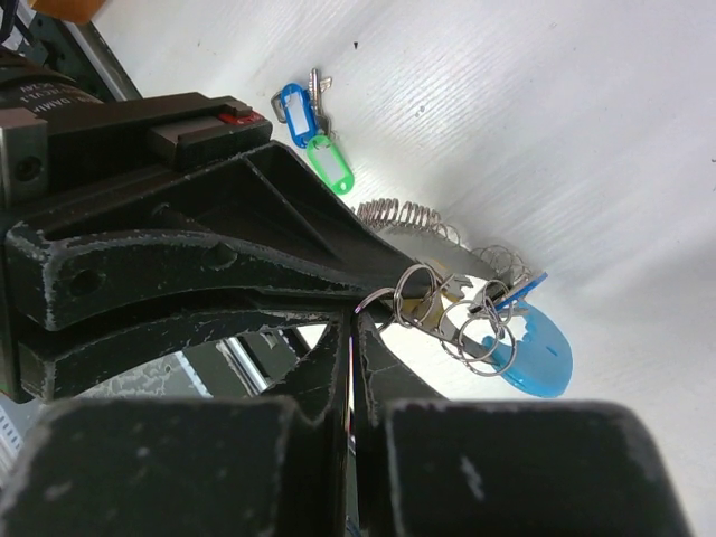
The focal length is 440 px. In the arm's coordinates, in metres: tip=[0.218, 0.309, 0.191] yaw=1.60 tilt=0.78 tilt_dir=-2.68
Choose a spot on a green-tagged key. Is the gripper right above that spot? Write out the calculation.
Green-tagged key: pixel (327, 159)
Spot straight below the gripper: (450, 247)
Error right in the picture ≈ -0.095 m
Error up in the picture ≈ 0.063 m
Picture right, in the arm's axes = (cos(yaw), sin(yaw)) = (cos(1.60), sin(1.60)) = (-0.029, 1.000)
Picture up, in the arm's axes = (-sin(yaw), cos(yaw)) = (-1.000, -0.029)
Move = error right × picture right + error up × picture up = -0.095 × (-0.029, 1.000) + 0.063 × (-1.000, -0.029) = (-0.060, -0.097) m
New position = tip + move = (0.218, 0.309) + (-0.060, -0.097) = (0.158, 0.212) m
Length of the move = √((-0.060)² + (-0.097)²) = 0.114 m
Lined up (within 0.02 m)? 0.114 ≥ 0.02, so no
